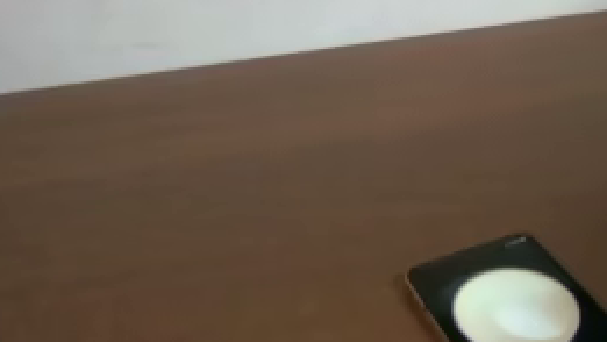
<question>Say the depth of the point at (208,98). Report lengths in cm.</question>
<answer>57.1 centimeters</answer>
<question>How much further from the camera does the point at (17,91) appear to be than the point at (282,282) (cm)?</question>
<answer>23.4 centimeters</answer>
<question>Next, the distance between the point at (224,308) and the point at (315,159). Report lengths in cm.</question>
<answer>13.9 centimeters</answer>
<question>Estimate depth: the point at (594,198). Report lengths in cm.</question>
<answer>41.0 centimeters</answer>
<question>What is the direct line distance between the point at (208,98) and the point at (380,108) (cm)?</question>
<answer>13.2 centimeters</answer>
